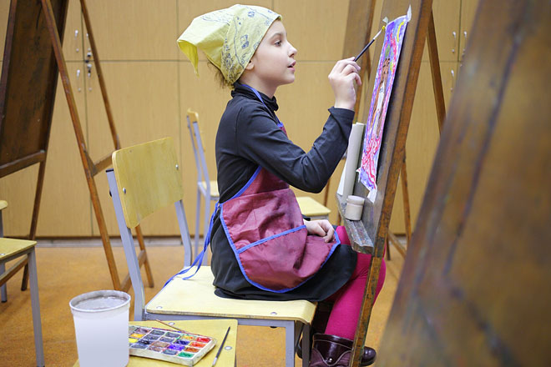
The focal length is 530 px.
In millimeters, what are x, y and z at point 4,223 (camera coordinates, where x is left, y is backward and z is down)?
(1705, -3346, 250)

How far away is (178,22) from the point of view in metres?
3.26

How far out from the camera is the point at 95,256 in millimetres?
3182

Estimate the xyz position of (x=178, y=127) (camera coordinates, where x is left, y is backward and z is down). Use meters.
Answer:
(0.61, -3.33, -0.35)

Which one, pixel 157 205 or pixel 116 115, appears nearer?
pixel 157 205

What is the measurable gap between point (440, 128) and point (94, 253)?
7.88 feet

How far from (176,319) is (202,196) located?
2.23m

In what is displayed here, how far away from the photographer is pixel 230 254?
121 centimetres

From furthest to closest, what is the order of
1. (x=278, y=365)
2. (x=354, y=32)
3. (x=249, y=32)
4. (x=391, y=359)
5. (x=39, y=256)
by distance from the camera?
(x=39, y=256) → (x=354, y=32) → (x=278, y=365) → (x=249, y=32) → (x=391, y=359)

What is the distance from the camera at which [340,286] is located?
47.4 inches

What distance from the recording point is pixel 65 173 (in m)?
3.33

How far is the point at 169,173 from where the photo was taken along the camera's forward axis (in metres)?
1.44

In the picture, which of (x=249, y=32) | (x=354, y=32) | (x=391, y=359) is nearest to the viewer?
(x=391, y=359)

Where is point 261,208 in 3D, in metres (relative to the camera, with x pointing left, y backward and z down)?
(0.03, -1.23, 0.06)

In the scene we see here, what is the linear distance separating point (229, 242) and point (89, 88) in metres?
2.39

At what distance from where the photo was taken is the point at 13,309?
235 cm

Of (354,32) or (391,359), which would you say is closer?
(391,359)

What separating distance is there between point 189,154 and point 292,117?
69 centimetres

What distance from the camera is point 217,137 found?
1.31 metres

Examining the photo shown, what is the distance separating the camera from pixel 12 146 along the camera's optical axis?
2074mm

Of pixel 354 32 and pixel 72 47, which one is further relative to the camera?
pixel 72 47

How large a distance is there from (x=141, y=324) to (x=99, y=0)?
2717mm

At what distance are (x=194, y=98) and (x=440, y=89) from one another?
199 centimetres
